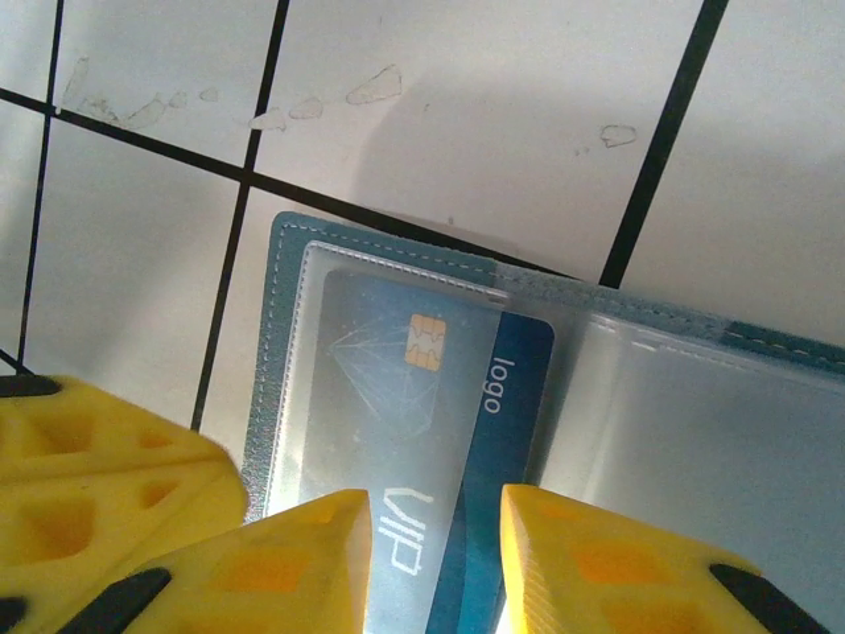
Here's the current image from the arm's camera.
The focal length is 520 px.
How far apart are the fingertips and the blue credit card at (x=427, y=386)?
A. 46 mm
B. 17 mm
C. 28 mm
C

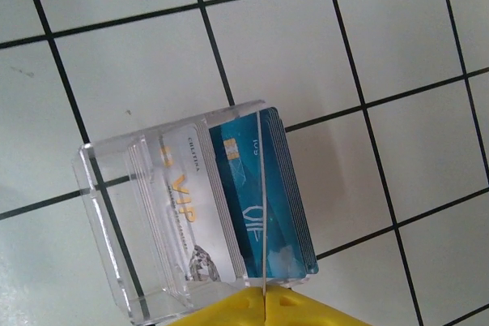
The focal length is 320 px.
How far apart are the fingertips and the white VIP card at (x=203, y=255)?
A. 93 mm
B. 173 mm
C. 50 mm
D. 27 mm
A

